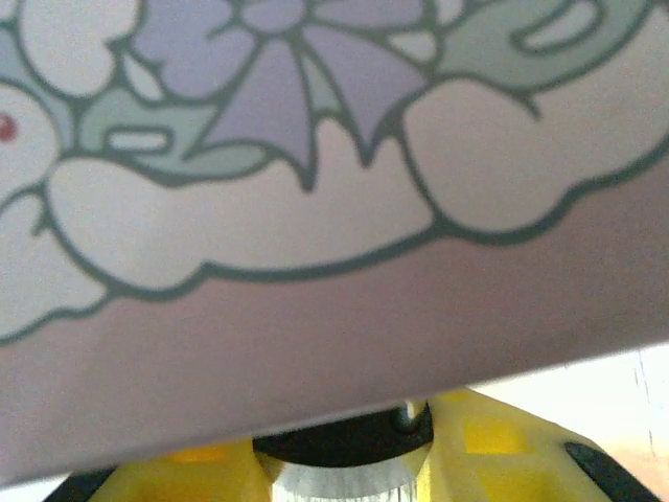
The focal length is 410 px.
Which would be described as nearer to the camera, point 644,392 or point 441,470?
point 441,470

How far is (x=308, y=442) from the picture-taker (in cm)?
6.8

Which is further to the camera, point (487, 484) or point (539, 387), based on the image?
point (539, 387)

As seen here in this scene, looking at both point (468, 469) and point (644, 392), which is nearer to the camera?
point (468, 469)

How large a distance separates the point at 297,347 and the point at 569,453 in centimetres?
4.7

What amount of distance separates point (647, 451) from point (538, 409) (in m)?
0.03

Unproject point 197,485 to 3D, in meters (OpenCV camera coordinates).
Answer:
(-0.021, 0.035, 0.060)

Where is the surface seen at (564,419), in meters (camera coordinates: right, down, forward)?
(0.054, 0.040, 0.097)

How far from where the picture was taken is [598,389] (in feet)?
0.31

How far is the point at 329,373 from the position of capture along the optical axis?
0.140 ft

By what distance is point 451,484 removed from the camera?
0.179 feet

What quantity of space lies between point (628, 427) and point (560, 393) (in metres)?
0.02

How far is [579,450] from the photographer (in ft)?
0.20

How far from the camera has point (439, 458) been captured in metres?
0.06

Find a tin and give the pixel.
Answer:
(314, 292)

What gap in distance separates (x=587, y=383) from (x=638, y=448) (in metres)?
0.02

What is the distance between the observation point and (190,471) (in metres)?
0.06

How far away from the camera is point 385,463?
6.9cm
